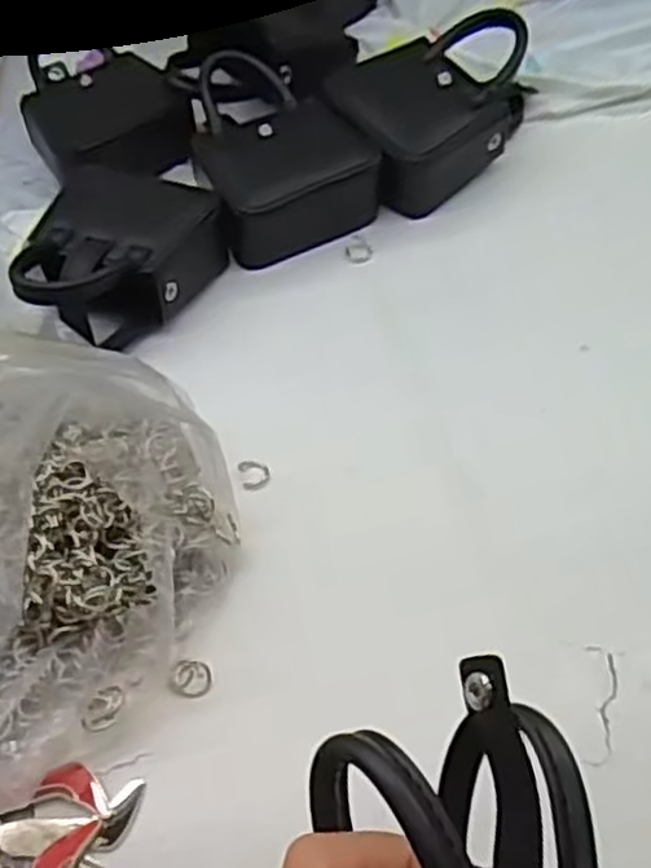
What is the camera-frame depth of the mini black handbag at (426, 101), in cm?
43.7
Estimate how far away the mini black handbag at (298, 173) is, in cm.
42.6
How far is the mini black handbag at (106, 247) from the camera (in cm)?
39.6
